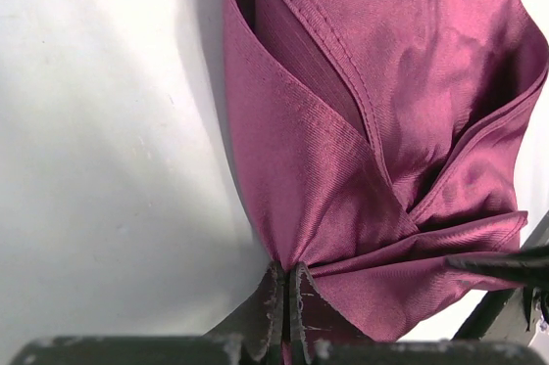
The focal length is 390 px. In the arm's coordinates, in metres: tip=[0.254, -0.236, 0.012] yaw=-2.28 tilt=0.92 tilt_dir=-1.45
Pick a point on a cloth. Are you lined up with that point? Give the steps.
Cloth: at (367, 184)
Where the gripper would land if lowered vertically: (272, 264)
Gap right in the image ≈ 0.041 m
Gap up in the image ≈ 0.029 m
Image right, in the arm's axes = (cos(yaw), sin(yaw)) = (cos(-2.28), sin(-2.28)) = (-0.651, -0.759)
Image up, in the arm's axes = (-sin(yaw), cos(yaw)) = (0.759, -0.651)
Move = gap right × image right + gap up × image up = 0.041 × (-0.651, -0.759) + 0.029 × (0.759, -0.651) = (-0.005, -0.050) m
Goal = tip + move = (0.254, -0.236) + (-0.005, -0.050) = (0.249, -0.286) m
Length of the move = √((-0.005)² + (-0.050)²) = 0.050 m
Lined up (within 0.02 m)? 0.050 ≥ 0.02, so no
